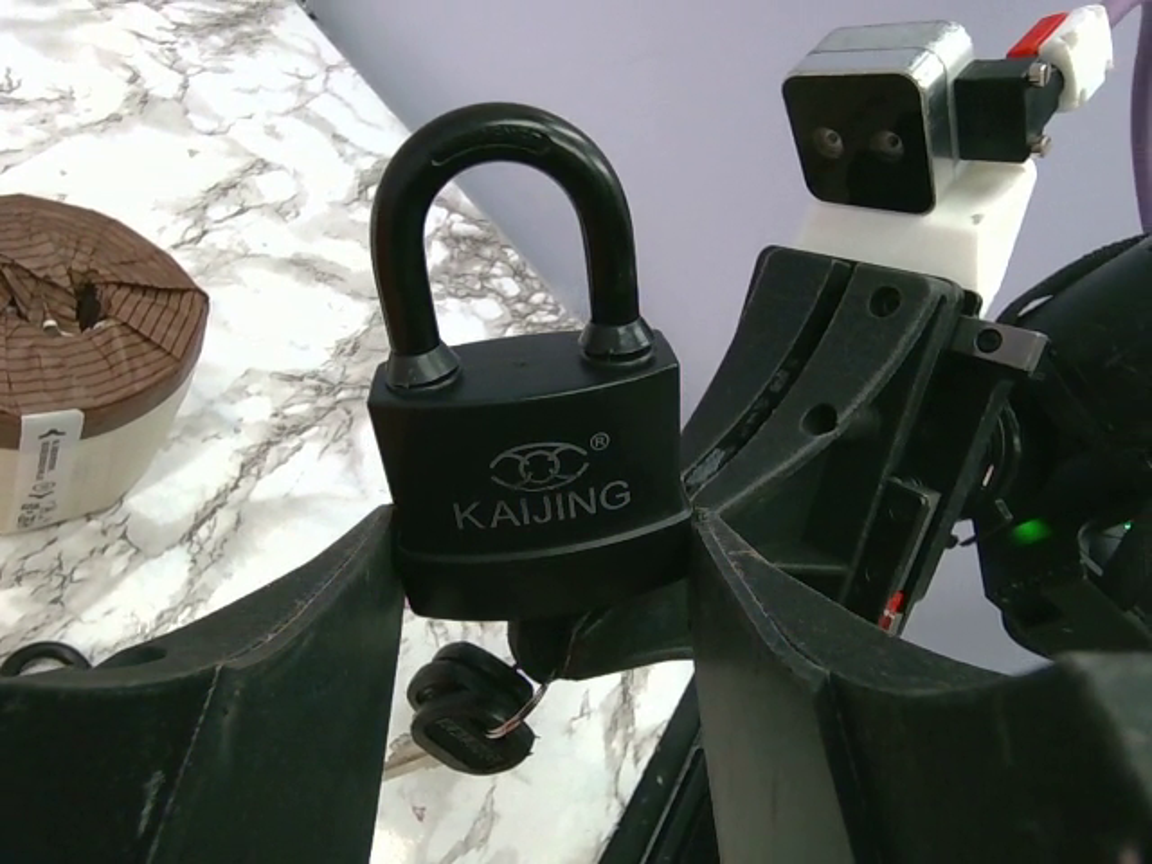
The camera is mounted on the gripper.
**Question:** What is the direct line distance between the shackle @ (486, 134) and the black padlock @ (530, 449)? Round it.
**Answer:** Roughly 5 centimeters

**Question:** Tell me if the black padlock @ (530, 449) would slide into a 11 centimeters opening without touching the sides. (yes/no)
**Answer:** Yes

**Question:** Along its longest axis, how long is the black padlock @ (530, 449)? Round it.
**Answer:** Roughly 9 centimeters

